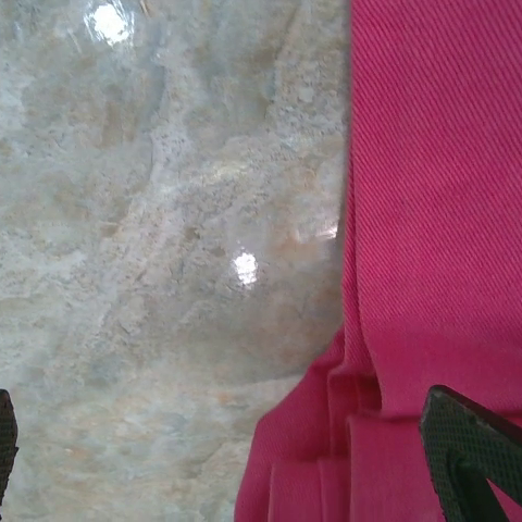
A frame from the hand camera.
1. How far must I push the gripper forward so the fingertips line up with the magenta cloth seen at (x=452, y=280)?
7.4 centimetres
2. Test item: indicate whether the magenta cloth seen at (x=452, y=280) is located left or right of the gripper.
Right
